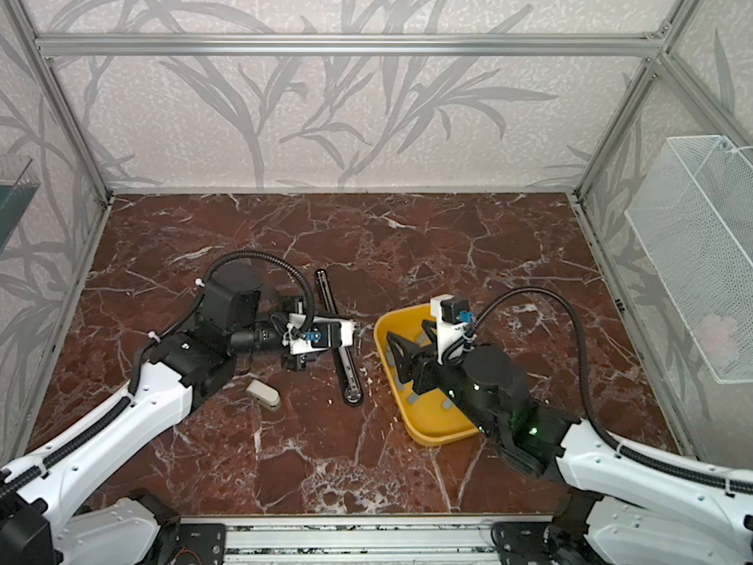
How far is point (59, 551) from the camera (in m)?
0.468
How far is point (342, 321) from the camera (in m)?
0.622
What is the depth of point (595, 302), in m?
1.052
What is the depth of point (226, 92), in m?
1.066
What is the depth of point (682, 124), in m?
0.960
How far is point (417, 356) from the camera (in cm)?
71.8
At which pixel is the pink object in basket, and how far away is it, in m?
(717, 330), 0.750 m
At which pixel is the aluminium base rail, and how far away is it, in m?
(184, 549), 0.747 m
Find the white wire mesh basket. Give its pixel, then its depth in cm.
(739, 300), 79.9 cm
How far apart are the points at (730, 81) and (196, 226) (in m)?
1.056
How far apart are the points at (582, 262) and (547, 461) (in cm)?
65.1
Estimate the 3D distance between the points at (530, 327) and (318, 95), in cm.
64.6
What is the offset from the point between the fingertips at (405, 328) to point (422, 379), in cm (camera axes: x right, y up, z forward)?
0.7, -5.4, -9.5
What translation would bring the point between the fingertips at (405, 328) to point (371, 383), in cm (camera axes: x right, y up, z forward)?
-4.4, -12.3, 11.9
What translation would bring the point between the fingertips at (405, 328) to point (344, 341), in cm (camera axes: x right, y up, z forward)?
-10.7, 2.0, -19.2
